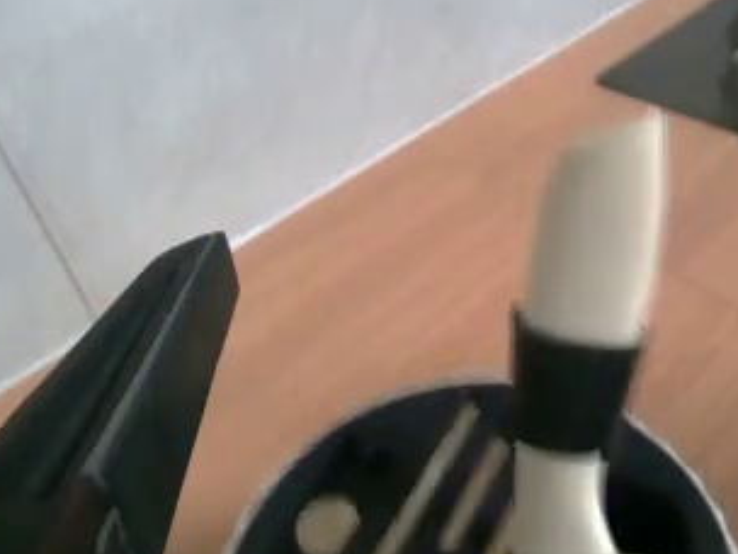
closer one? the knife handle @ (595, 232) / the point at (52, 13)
knife handle @ (595, 232)
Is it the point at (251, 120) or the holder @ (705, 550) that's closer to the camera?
holder @ (705, 550)
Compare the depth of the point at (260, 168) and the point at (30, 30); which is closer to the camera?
point at (30, 30)
